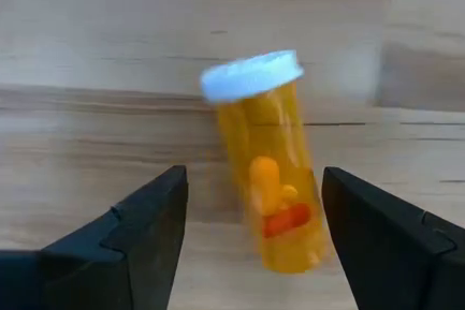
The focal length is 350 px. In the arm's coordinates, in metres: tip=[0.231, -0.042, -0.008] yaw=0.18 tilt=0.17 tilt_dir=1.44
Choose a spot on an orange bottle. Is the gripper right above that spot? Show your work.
Orange bottle: at (266, 163)
Spot straight below the gripper: (261, 183)
Offset right in the picture ~ 0.001 m
Offset up in the picture ~ 0.009 m
Picture right, in the arm's axes = (cos(yaw), sin(yaw)) = (cos(0.18), sin(0.18)) = (0.984, 0.179)
Picture up, in the arm's axes = (-sin(yaw), cos(yaw)) = (-0.179, 0.984)
Move = offset right * picture right + offset up * picture up = 0.001 * (0.984, 0.179) + 0.009 * (-0.179, 0.984) = (-0.001, 0.009) m
New position = tip + move = (0.231, -0.042) + (-0.001, 0.009) = (0.230, -0.033) m
Length of the move = sqrt((-0.001)**2 + 0.009**2) = 0.009 m
Lined up (within 0.02 m)? 0.009 < 0.02, so yes
